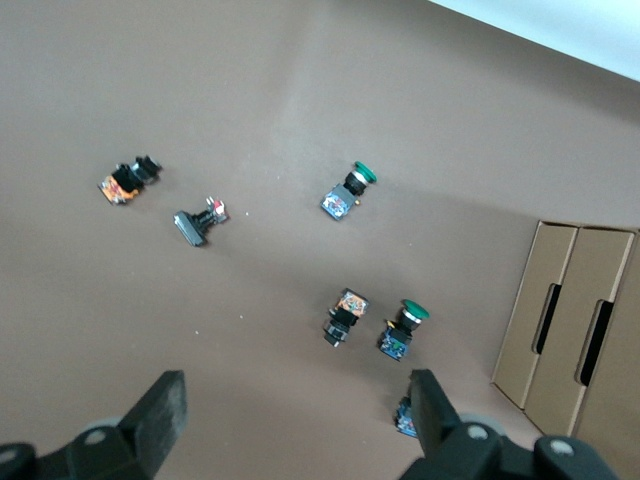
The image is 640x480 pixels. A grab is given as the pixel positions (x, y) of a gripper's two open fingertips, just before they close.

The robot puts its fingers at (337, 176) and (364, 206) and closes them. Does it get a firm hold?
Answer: Yes

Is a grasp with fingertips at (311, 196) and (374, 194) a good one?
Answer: Yes

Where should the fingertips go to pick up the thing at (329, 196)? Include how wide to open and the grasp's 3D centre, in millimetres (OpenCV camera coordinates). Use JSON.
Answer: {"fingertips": [[333, 178], [364, 207]], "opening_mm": 59, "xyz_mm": [36, -66, 527]}

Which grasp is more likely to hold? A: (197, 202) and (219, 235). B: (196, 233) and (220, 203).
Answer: A

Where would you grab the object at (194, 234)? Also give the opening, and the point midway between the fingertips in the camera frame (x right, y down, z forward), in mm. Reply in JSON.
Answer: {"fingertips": [[203, 188], [209, 252]], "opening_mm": 88, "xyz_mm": [-159, -28, 529]}

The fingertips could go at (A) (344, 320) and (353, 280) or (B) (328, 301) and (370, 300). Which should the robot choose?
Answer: B

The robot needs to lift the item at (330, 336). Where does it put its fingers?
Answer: [[324, 304], [358, 326]]

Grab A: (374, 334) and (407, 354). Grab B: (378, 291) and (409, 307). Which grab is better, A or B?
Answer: A

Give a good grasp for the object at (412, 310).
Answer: [[383, 319], [414, 335]]

